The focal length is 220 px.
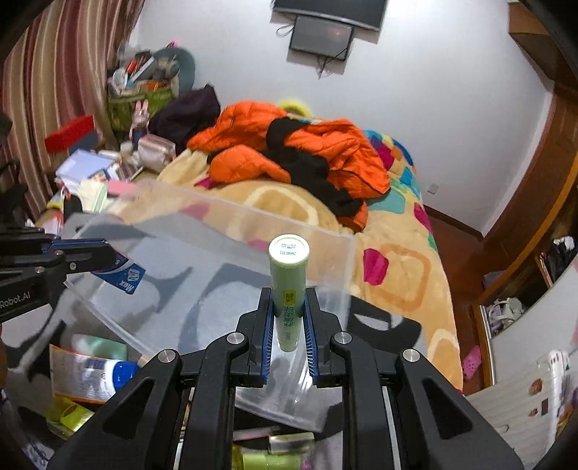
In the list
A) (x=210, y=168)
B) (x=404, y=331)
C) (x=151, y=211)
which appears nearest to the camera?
(x=404, y=331)

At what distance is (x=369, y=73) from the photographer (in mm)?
1147

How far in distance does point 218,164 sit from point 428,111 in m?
1.598

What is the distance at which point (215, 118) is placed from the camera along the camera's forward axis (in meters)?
0.885

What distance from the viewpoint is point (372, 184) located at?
0.670 metres

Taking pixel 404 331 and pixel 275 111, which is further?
pixel 275 111

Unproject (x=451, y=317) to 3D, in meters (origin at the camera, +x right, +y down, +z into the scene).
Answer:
(0.390, 0.180, 0.391)

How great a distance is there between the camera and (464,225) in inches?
66.60

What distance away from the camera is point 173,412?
0.157ft

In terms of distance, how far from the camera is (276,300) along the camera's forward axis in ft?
0.338

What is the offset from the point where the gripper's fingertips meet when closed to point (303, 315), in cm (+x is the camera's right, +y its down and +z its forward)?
(0.8, 0.2, -2.0)

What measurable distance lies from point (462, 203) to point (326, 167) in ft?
6.161

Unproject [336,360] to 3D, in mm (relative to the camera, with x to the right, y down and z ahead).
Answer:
(18, 43, 70)

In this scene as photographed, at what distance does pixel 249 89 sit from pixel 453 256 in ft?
6.722

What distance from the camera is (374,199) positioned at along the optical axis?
65.5cm

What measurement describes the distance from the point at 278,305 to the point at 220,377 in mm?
52

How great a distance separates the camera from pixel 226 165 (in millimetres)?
491

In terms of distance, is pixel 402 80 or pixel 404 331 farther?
pixel 402 80

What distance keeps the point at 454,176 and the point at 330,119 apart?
1.167 metres

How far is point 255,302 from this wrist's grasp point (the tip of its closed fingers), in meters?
0.099

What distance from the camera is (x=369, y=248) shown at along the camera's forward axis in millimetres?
534

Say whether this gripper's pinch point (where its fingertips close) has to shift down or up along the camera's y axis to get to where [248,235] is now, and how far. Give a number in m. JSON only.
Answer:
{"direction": "up", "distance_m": 0.041}

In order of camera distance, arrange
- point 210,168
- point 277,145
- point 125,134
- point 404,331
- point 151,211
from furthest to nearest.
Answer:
1. point 125,134
2. point 277,145
3. point 210,168
4. point 151,211
5. point 404,331

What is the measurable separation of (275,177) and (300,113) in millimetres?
1250

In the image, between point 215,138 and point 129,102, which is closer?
point 215,138

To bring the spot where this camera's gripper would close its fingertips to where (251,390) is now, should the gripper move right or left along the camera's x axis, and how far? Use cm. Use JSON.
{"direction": "left", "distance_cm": 3.0}

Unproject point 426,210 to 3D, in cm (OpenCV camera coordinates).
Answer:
(128.6, -27.0, 172.1)
